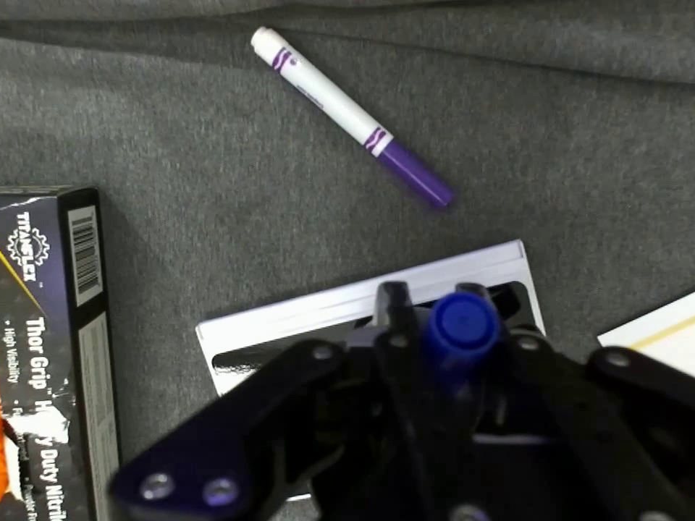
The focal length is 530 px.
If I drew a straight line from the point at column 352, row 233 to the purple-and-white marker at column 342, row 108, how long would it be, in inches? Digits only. 2.7
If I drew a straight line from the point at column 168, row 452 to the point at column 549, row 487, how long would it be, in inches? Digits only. 2.4
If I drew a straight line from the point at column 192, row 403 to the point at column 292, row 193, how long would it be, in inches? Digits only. 6.1
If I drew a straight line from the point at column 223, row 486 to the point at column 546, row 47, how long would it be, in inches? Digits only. 10.2
